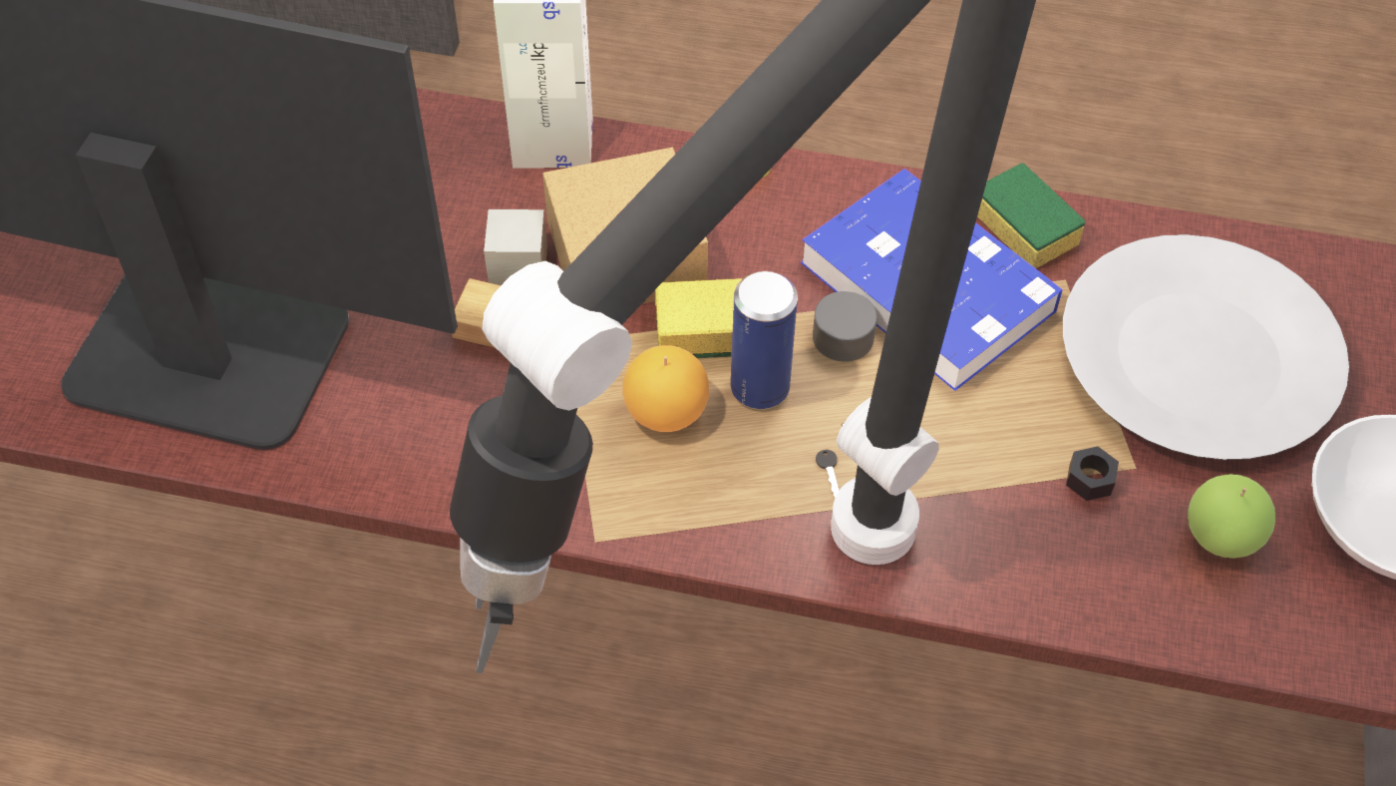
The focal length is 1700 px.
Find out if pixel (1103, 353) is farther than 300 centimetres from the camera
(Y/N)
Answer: N.
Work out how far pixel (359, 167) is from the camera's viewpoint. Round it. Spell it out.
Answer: One hundred twenty-six centimetres.
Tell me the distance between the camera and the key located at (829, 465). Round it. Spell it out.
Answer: One hundred forty-seven centimetres.
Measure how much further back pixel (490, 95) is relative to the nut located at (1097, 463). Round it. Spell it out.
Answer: One hundred twenty-four centimetres.
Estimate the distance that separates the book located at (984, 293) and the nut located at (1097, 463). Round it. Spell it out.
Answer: Nineteen centimetres.
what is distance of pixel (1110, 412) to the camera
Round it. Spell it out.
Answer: One hundred forty-seven centimetres.
